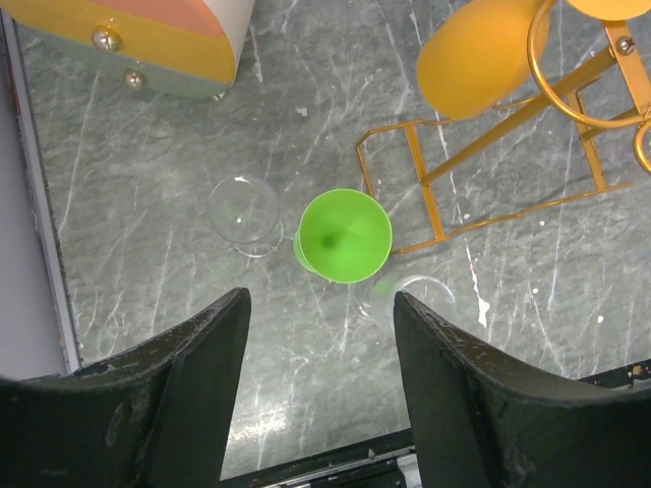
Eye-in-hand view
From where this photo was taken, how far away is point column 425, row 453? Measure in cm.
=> 11
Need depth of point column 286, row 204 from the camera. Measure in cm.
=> 51
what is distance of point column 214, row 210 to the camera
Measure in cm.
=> 29
